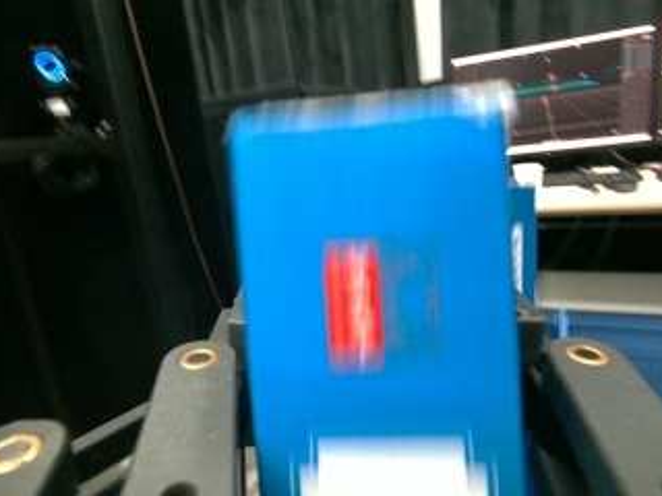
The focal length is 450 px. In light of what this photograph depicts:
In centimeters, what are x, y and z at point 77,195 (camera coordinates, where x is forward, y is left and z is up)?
(127.1, 72.4, 15.1)

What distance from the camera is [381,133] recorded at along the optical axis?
2.47 inches

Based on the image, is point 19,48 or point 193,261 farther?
point 193,261

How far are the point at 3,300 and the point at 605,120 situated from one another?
1878 mm

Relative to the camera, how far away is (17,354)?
1.15 meters

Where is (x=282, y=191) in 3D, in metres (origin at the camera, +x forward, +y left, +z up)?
(0.064, 0.007, 0.008)

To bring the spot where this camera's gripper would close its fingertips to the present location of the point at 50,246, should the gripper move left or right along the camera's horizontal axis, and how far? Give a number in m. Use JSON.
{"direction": "left", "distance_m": 0.775}

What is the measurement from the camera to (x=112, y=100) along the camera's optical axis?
1238 mm

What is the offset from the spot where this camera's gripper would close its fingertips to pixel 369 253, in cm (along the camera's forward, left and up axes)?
(-4.8, 0.2, 0.6)

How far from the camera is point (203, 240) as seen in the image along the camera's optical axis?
144.2 centimetres

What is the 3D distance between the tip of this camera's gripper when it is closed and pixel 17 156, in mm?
1215

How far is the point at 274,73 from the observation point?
2.16 m

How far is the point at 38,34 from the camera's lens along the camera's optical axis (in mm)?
1132

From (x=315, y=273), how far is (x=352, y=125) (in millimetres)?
22

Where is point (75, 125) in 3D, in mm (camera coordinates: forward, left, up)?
(1201, 691, 333)

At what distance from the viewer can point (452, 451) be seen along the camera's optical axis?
65mm

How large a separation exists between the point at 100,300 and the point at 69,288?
110 millimetres

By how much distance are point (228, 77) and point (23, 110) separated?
1.29m

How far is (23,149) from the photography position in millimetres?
1055

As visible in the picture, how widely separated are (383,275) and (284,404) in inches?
0.96

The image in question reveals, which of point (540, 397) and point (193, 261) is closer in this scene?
point (540, 397)

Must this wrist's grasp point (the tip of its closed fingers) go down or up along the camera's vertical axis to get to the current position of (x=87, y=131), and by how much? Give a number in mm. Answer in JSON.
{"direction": "up", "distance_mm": 330}

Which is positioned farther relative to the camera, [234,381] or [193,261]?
[193,261]

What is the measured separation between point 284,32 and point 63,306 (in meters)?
1.54

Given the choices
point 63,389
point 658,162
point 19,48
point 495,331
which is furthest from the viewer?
point 658,162

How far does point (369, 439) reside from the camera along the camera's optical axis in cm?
6.6

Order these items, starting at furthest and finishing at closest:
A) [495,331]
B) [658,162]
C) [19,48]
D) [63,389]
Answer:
[658,162], [63,389], [19,48], [495,331]
